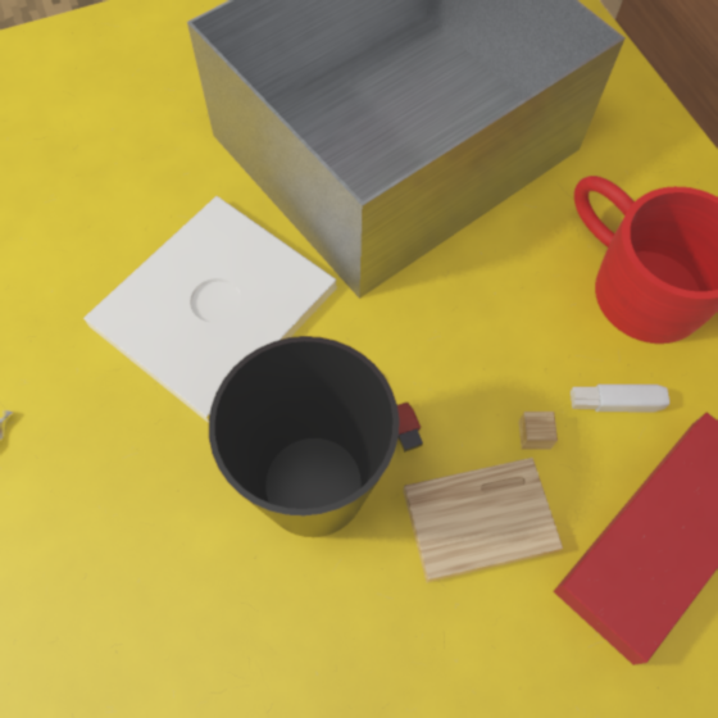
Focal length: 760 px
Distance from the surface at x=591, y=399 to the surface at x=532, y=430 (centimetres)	4.6 cm
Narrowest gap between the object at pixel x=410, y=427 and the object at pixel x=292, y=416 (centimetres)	2.4 cm
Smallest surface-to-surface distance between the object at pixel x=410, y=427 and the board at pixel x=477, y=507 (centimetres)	2.2 cm
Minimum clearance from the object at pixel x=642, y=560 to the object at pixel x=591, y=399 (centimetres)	1.8 cm
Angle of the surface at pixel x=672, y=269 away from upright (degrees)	90°
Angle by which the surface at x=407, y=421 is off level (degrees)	1°
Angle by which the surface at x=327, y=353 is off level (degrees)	83°
